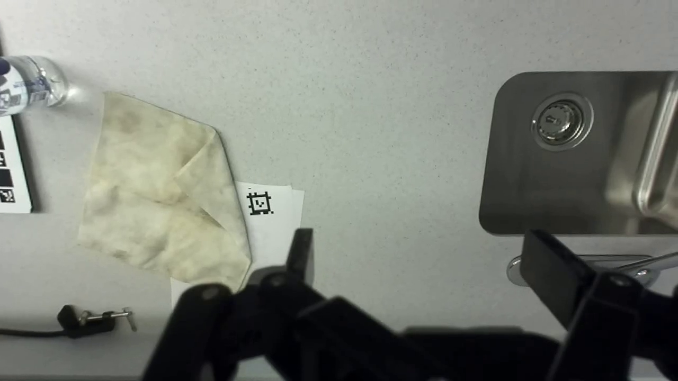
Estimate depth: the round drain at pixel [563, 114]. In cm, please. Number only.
75.5
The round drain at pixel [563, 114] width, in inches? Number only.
4.6
